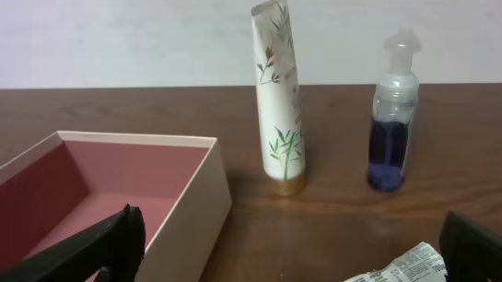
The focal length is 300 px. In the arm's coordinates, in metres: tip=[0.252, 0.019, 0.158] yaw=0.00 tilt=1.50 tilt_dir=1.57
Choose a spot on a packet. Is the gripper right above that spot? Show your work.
Packet: at (397, 271)
Spot straight below the gripper: below the picture
Error right in the picture: about 0.065 m
Error up in the picture: about 0.077 m
Picture right, in the arm's axes = (cos(yaw), sin(yaw)) = (cos(0.00), sin(0.00)) = (1.000, 0.000)
Picture up, in the arm's axes = (-sin(yaw), cos(yaw)) = (0.000, 1.000)
Move = error right * picture right + error up * picture up = 0.065 * (1.000, 0.000) + 0.077 * (0.000, 1.000) = (0.065, 0.077) m
New position = tip + move = (0.252, 0.019) + (0.065, 0.077) = (0.317, 0.096) m
Length of the move = sqrt(0.065^2 + 0.077^2) = 0.101 m
Lined up (within 0.02 m)? 0.101 >= 0.02, so no
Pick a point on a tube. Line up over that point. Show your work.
Tube: at (280, 98)
Spot straight below the gripper: below the picture
Error right in the picture: about -0.015 m
Error up in the picture: about 0.191 m
Picture right, in the arm's axes = (cos(yaw), sin(yaw)) = (cos(0.00), sin(0.00)) = (1.000, 0.000)
Picture up, in the arm's axes = (-sin(yaw), cos(yaw)) = (0.000, 1.000)
Move = error right * picture right + error up * picture up = -0.015 * (1.000, 0.000) + 0.191 * (0.000, 1.000) = (-0.015, 0.191) m
New position = tip + move = (0.252, 0.019) + (-0.015, 0.191) = (0.237, 0.210) m
Length of the move = sqrt((-0.015)^2 + 0.191^2) = 0.192 m
Lined up before moving (within 0.02 m)? 0.192 >= 0.02, so no
